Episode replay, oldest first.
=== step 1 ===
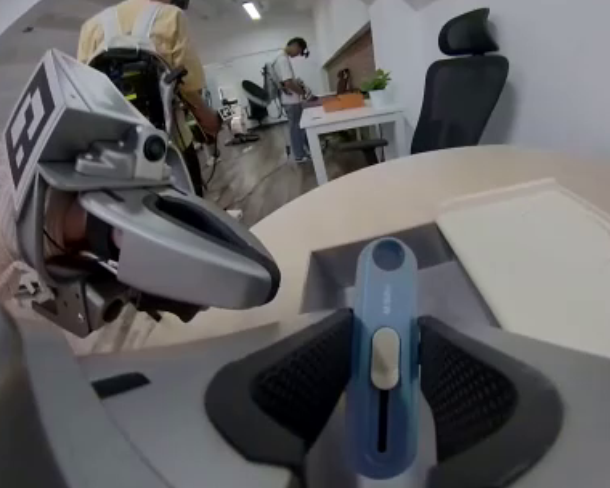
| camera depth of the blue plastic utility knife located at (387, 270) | 10.8 cm |
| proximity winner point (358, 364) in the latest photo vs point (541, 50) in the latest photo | point (358, 364) in the latest photo |
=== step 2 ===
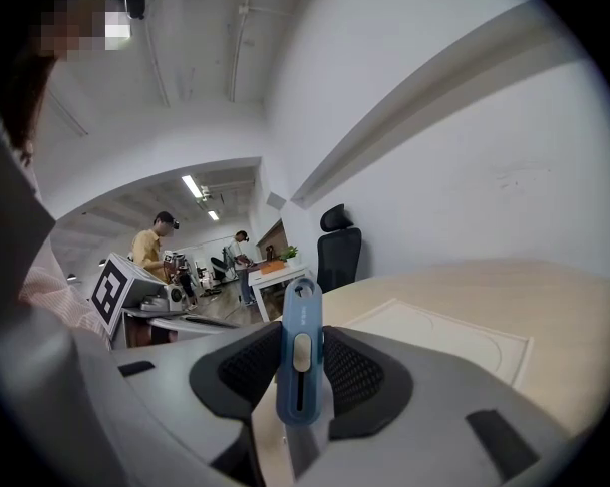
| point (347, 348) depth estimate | 7.2 cm |
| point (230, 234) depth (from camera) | 539.4 cm |
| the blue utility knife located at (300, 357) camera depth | 9.1 cm |
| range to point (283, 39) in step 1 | 448.0 cm |
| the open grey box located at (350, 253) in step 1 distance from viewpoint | 22.2 cm |
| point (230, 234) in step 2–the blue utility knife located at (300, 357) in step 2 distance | 604.4 cm |
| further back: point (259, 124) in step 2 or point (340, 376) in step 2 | point (259, 124) in step 2 |
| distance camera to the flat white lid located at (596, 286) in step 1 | 8.4 cm |
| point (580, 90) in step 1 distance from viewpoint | 27.3 cm |
